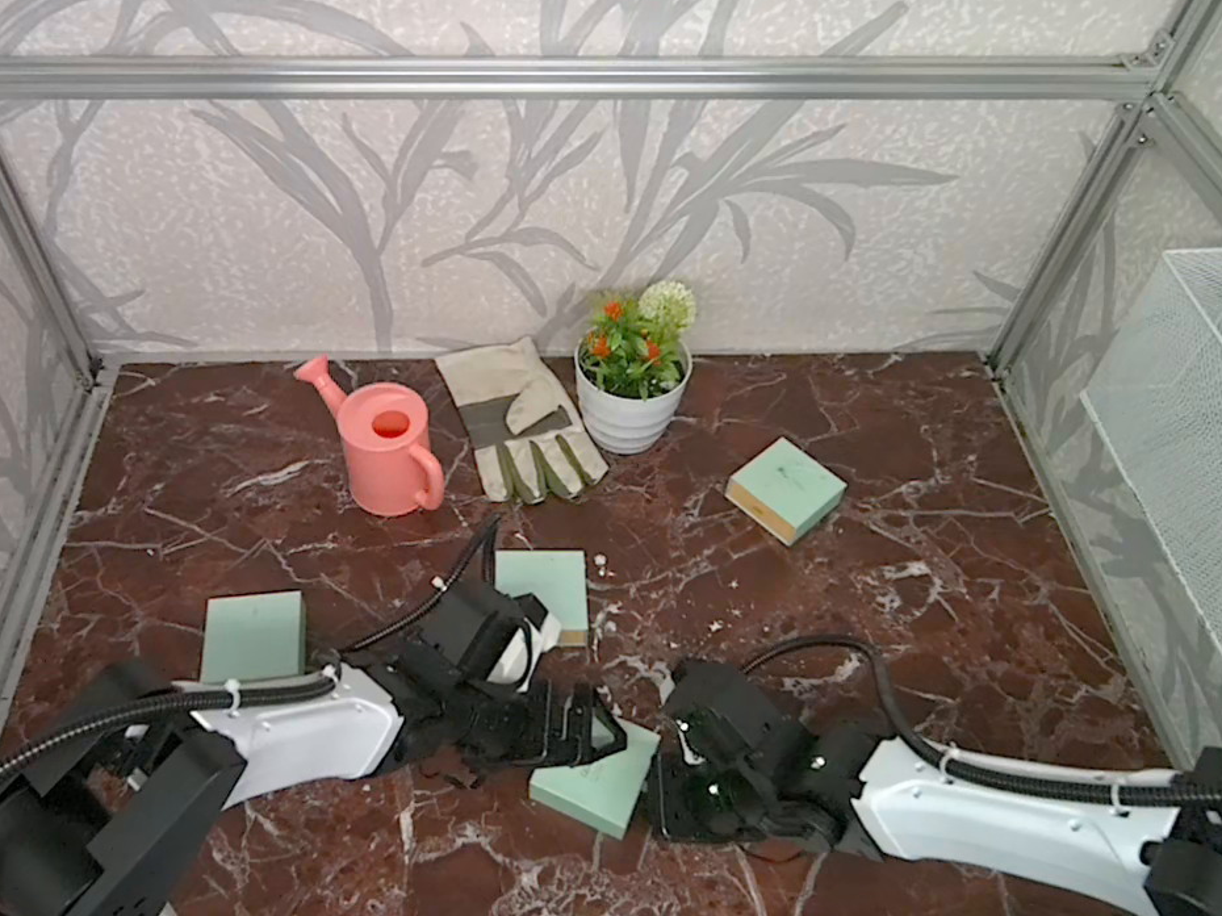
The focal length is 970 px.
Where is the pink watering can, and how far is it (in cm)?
(392, 469), 102.3 cm
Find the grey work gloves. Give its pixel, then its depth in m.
(530, 447), 1.129 m
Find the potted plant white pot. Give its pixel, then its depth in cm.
(633, 360), 102.3 cm
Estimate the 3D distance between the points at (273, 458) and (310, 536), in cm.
12.7
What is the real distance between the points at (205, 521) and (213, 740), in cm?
62.6
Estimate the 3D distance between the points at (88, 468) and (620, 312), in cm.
64.7
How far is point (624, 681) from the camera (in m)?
0.955
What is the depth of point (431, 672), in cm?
71.6
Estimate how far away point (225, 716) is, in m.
0.518
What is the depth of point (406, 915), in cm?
81.8
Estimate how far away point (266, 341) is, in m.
1.258
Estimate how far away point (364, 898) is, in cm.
82.7
